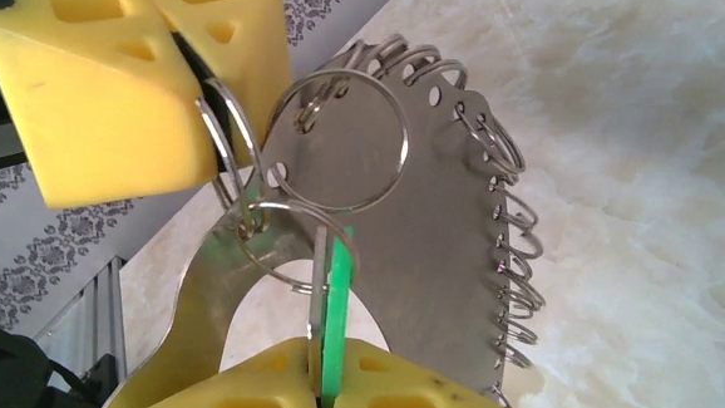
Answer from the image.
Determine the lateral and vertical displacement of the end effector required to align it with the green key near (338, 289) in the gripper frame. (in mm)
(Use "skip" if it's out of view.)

Right: 1mm; up: 29mm.

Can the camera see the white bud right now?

No.

